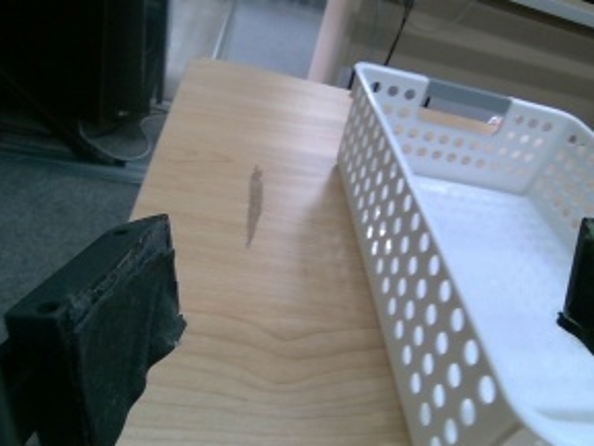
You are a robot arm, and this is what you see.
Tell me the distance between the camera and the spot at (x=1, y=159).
Around 1234 mm.
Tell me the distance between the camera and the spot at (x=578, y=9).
Around 1399 mm.
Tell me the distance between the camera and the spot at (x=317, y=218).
Around 312 mm.
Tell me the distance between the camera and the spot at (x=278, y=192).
Around 324 mm.
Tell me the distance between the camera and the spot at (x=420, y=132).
Around 372 mm.
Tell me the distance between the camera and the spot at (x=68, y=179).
Around 1235 mm.
